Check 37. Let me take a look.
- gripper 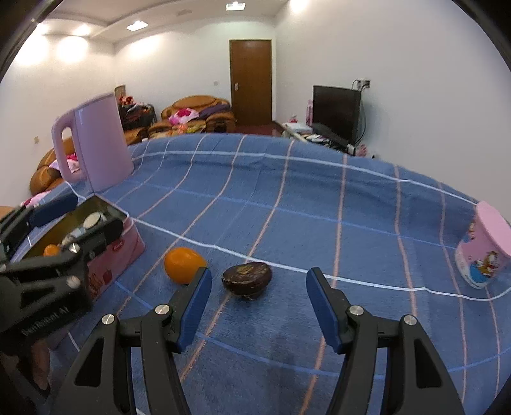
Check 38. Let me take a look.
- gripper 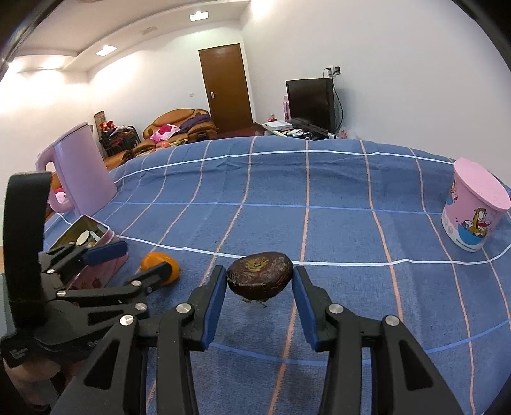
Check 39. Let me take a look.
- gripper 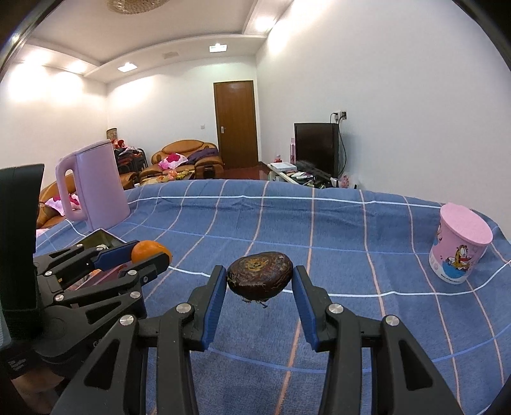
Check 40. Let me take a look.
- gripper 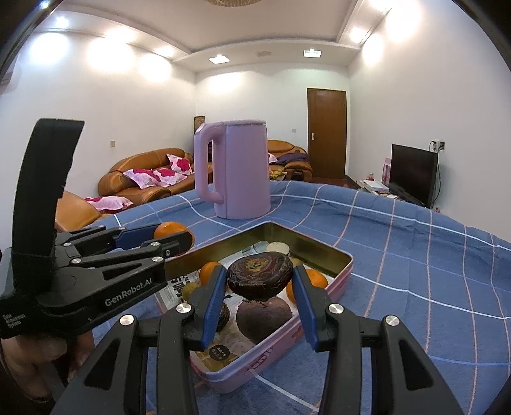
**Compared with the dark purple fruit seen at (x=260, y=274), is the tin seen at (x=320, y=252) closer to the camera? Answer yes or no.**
no

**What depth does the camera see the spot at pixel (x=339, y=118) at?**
roughly 3.606 m

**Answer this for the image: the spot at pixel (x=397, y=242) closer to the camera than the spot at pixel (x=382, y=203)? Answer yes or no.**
yes

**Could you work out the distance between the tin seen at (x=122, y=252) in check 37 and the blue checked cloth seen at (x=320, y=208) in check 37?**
roughly 0.252 m

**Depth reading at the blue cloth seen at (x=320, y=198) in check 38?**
roughly 0.252 m

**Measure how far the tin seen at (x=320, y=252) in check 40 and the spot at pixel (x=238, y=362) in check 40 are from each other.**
roughly 0.174 m

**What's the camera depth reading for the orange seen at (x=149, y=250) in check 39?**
roughly 0.159 m

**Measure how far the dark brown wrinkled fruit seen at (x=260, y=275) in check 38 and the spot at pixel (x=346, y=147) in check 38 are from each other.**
roughly 0.242 m

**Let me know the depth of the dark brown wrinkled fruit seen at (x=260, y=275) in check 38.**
roughly 0.111 m

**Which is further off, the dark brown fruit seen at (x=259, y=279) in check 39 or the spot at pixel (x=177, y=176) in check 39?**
the spot at pixel (x=177, y=176) in check 39

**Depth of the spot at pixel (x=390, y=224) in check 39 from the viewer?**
roughly 0.267 m

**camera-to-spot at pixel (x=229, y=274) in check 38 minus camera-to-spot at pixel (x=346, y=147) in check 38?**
roughly -0.142 m

